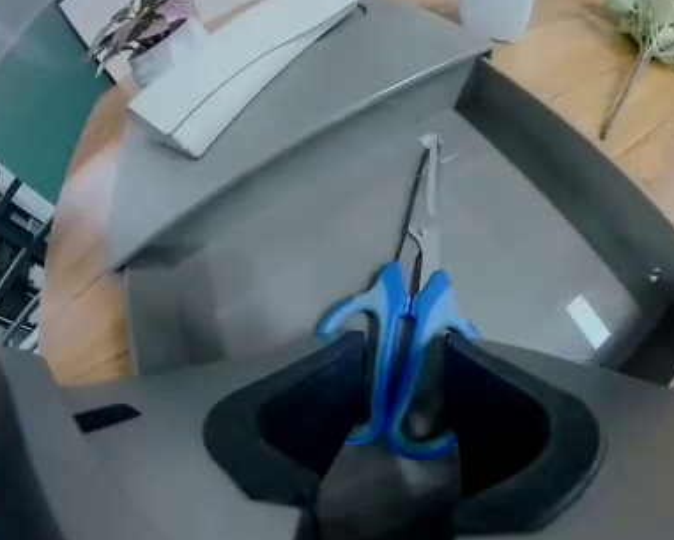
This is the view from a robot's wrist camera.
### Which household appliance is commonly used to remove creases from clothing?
A clothes iron

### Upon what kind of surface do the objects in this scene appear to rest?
The objects appear to rest on a surface with a light brown wooden finish.

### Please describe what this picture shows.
The picture shows a pair of blue-handled scissors between the dark fingers of a gripper, above a grey tray-like container on a wooden surface, with a potted plant and a long white object in the background.

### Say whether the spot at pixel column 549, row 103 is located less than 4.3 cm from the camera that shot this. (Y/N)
N

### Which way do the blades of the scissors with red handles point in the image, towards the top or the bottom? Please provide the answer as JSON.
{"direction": "top", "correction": "The handles of the scissors are blue, not red."}

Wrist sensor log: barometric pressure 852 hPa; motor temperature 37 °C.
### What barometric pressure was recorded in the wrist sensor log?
852 hPa

